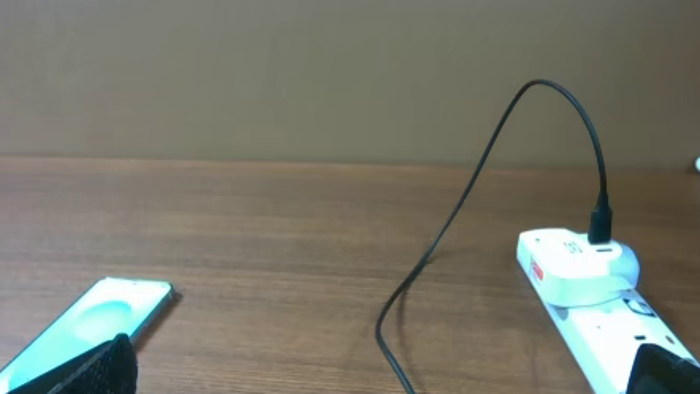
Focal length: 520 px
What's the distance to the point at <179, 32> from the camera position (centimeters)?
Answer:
61.0 centimeters.
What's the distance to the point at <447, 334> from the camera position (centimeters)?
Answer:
36.9 centimeters.
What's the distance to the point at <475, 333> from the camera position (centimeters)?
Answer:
36.7 centimeters.
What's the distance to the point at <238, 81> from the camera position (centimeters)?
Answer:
62.8 centimeters.
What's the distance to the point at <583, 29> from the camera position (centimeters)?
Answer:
53.8 centimeters.
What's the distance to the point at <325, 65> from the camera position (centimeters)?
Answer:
60.2 centimeters.
